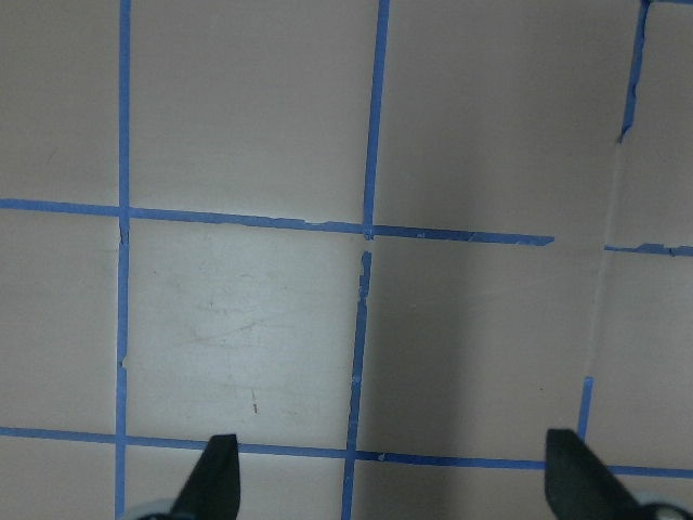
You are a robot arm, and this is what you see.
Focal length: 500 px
how far is the surface at (214, 213) from the surface at (276, 246) in real life
[A] 7 cm
[B] 33 cm
[C] 20 cm
[D] 12 cm
-> [A]
the depth at the surface at (657, 287)?
[A] 26 cm
[B] 51 cm
-> [B]
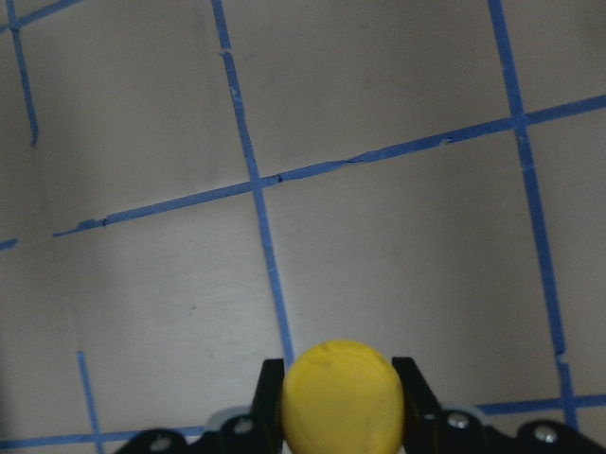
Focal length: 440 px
how far is the surface at (342, 204) from the surface at (167, 345) in real life
[A] 16 cm
[B] 24 cm
[C] 11 cm
[D] 36 cm
-> [B]
the depth at the surface at (127, 228)?
[A] 47 cm
[B] 68 cm
-> [A]
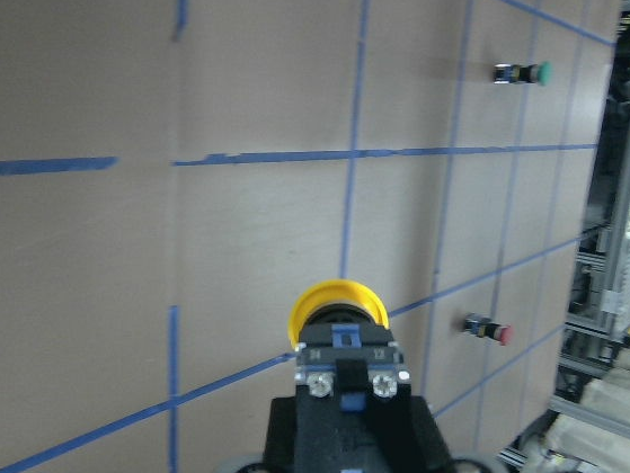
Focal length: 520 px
how far is the surface at (156, 144) from the surface at (65, 127) in real life
[A] 5 cm
[B] 8 cm
-> [B]
the depth at the surface at (65, 127)?
[A] 80 cm
[B] 40 cm
[C] 159 cm
[D] 317 cm
-> [B]
